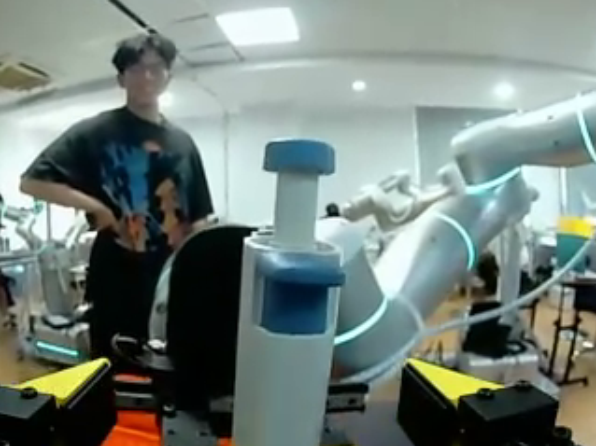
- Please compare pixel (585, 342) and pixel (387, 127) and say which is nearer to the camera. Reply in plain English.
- Going with pixel (585, 342).
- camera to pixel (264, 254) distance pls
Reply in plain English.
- The depth is 8 centimetres.
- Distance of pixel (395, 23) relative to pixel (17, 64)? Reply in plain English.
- 353 centimetres or so.
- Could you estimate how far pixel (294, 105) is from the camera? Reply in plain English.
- About 524 centimetres from the camera.
